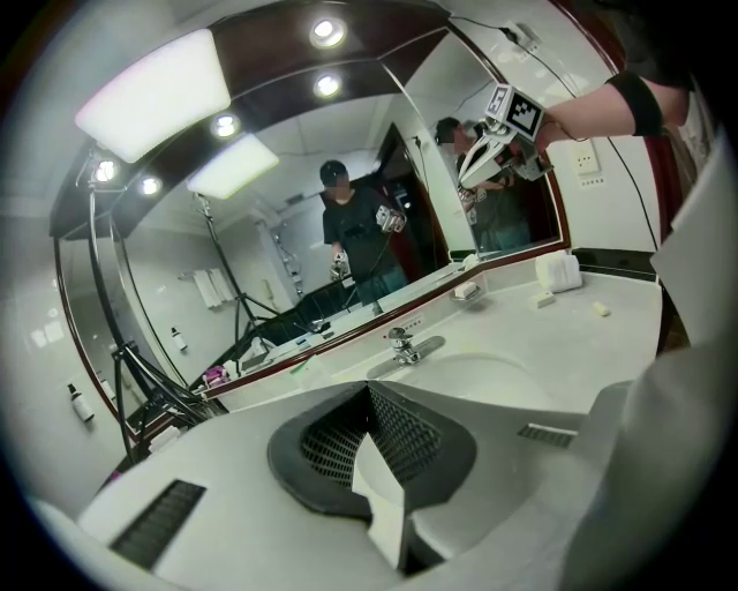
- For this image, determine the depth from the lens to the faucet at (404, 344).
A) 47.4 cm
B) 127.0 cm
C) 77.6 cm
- A
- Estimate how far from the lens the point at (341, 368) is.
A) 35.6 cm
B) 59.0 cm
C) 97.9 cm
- B
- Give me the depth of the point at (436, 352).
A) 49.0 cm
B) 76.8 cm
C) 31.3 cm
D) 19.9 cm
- A
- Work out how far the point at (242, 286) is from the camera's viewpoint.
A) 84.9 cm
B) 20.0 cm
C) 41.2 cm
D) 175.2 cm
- D
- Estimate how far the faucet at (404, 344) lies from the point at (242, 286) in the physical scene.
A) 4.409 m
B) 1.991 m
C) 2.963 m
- B
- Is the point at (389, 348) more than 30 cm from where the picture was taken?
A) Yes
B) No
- A
